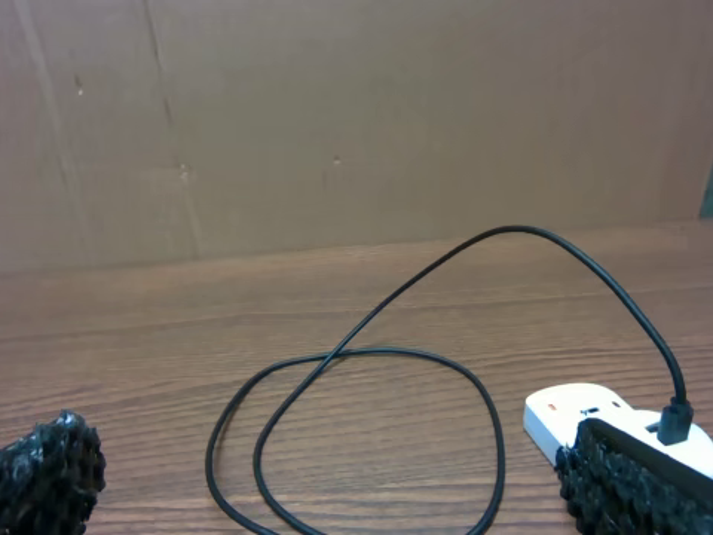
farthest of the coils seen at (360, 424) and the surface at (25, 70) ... surface at (25, 70)
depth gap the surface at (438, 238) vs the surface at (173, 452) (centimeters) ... 30.8
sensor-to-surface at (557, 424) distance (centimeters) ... 30.8
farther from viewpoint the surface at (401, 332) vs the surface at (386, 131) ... surface at (386, 131)
